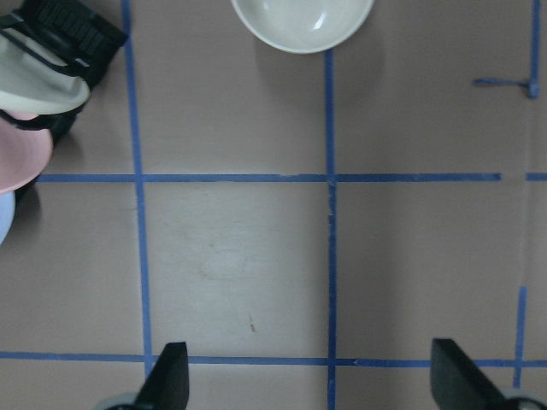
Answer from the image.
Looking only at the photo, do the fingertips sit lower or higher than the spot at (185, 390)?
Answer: higher
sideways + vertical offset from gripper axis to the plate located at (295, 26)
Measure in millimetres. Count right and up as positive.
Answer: 7, 230
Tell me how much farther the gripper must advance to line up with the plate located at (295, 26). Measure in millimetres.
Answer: 322
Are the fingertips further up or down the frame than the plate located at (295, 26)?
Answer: down
